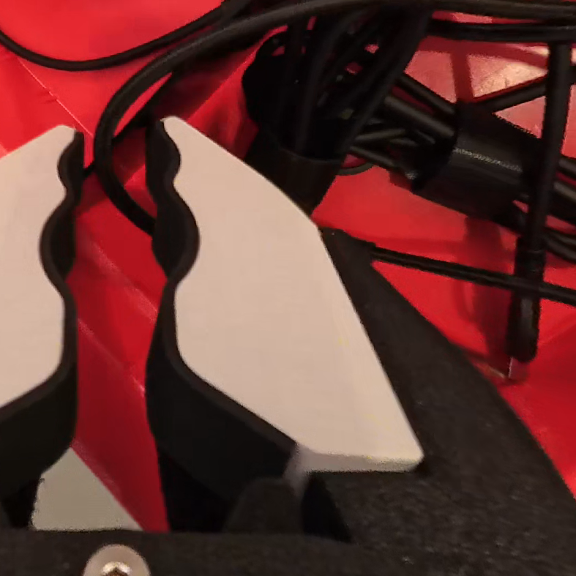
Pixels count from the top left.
Please tell me the depth of pixel [464, 381] as seen from the camera.
8.4 cm
For the log: distance between pixel [410, 80] and pixel [116, 192]?
9.3 cm
Pixel [198, 187] to pixel [464, 381], how far?
4.9 cm
Range to pixel [96, 298]?
16.0 cm
What's the camera depth reading for pixel [364, 351]?
8.3 cm
How far off is pixel [96, 298] from pixel [364, 351]?
9.9 cm
how far behind pixel [116, 192], depth-wise, is pixel [410, 80]?
4.1 cm
